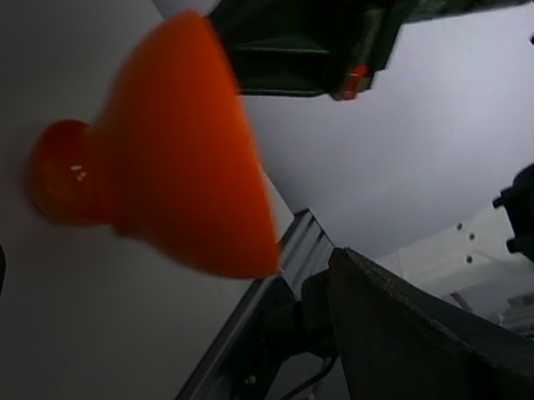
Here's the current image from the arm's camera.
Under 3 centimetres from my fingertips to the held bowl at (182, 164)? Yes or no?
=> No
